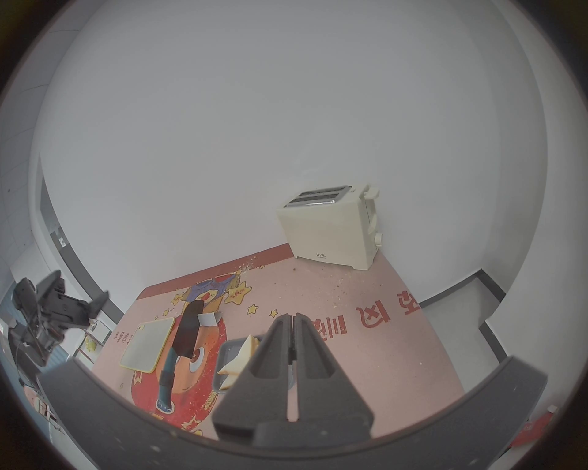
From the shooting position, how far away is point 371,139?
15.71 inches

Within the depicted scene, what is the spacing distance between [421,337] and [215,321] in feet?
1.41

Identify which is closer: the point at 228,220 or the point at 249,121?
the point at 249,121

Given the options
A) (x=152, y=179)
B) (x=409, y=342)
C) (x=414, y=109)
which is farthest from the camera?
(x=152, y=179)

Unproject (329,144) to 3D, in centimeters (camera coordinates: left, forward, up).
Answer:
(-10.4, 41.5, 26.3)

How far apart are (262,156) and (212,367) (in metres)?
0.55

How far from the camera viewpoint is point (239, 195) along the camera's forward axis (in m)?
0.49

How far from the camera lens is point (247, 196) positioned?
0.49m

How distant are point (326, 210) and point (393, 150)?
33.9cm

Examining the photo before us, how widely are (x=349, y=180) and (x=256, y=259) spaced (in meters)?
0.41

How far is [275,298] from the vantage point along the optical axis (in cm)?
36.8

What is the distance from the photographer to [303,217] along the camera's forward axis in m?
0.36

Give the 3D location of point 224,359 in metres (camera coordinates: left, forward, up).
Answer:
(0.138, 0.252, -0.250)

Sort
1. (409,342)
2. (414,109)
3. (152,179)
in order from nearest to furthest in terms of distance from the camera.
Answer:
1. (409,342)
2. (414,109)
3. (152,179)

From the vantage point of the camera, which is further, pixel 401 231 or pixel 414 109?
pixel 401 231

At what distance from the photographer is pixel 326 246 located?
36.5 centimetres

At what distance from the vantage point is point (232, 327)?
1.076 ft

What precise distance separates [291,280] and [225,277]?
0.27m

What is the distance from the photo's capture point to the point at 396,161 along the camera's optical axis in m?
0.42

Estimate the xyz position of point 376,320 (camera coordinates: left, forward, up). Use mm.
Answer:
(-142, 235, -147)

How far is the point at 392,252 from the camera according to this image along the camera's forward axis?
0.58 metres

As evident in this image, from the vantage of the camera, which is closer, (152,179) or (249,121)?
(249,121)

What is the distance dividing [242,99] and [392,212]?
23.53 inches
